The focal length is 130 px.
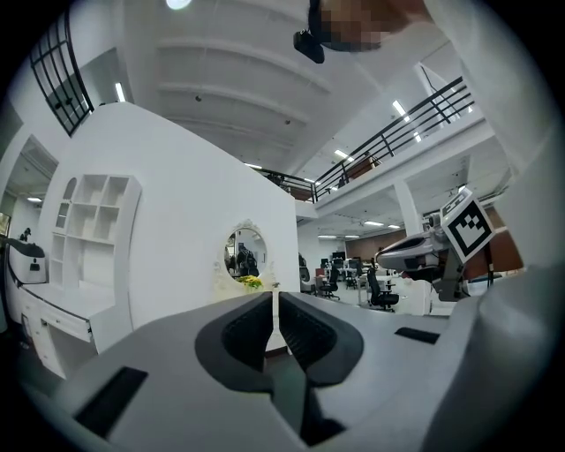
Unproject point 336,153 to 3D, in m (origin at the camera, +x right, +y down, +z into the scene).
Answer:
(2.386, -3.103, 4.993)

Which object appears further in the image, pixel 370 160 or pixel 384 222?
pixel 384 222

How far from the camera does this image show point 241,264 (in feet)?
4.335

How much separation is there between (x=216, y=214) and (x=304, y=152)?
497.1cm

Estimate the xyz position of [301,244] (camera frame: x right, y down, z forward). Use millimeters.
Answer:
(806, 742, 5077)

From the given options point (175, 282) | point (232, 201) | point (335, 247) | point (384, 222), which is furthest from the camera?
point (335, 247)

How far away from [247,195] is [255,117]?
13.643 feet

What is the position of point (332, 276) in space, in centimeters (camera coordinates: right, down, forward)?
(176.5, 174.2, 420.6)

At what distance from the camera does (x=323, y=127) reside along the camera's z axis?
401.3 centimetres

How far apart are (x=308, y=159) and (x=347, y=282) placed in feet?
18.360

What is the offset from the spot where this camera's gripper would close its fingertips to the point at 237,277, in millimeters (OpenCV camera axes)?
(-443, 474, 1156)

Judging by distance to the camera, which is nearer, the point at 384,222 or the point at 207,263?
the point at 207,263

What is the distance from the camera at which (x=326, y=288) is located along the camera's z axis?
4.042 meters

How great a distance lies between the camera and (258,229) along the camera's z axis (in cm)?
145.6

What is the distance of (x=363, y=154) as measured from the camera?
2.869 m

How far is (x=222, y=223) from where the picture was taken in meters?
1.328

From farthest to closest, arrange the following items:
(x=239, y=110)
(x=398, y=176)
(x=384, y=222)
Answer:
(x=384, y=222) → (x=239, y=110) → (x=398, y=176)

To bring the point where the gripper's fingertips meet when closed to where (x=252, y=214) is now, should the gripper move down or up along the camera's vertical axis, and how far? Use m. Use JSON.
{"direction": "up", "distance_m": 0.181}

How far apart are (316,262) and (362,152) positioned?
4.275 metres

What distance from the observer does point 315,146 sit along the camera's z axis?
181.66 inches

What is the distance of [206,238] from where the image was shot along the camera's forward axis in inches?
47.95

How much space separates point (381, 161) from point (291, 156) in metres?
3.681

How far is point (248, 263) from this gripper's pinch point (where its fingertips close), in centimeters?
134.2

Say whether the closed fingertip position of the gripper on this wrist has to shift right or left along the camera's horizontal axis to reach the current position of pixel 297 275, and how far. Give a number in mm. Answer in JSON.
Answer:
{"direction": "right", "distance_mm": 209}

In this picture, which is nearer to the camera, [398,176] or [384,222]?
[398,176]

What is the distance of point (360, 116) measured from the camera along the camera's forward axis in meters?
3.319

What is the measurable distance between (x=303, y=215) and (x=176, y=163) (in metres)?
3.296
